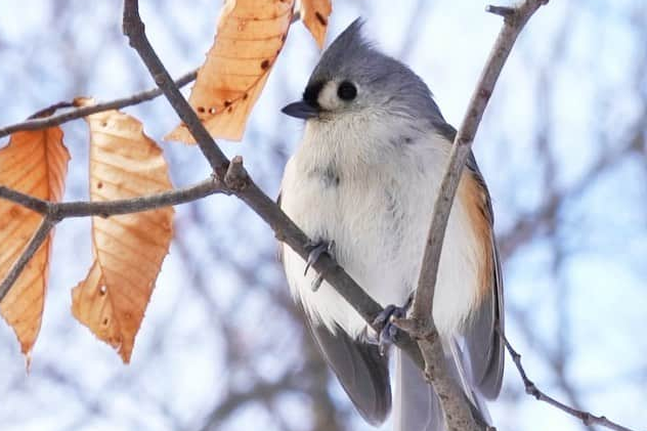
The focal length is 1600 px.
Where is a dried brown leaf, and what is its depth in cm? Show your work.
Pixel: (123, 232)
Edge pixels: (123, 359), (127, 116)
Apparent size = √((127 − 123)² + (359 − 116)²) = 243 px
Actual size ≈ 6.2 cm
Depth = focal length × actual size ÷ apparent size = 1600 × 6.2 ÷ 243 = 40.8 cm
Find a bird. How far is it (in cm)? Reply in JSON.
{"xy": [385, 241], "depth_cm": 49.3}
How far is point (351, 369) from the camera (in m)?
0.544
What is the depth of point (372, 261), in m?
0.502
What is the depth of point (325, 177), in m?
0.498
